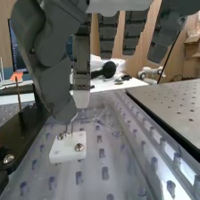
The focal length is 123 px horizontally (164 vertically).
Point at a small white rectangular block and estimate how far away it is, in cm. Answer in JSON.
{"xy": [58, 153], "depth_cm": 13.2}
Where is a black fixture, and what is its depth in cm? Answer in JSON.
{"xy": [33, 129], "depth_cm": 18.3}
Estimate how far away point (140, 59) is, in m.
2.651
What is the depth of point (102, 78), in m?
0.958
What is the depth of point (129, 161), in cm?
12.5
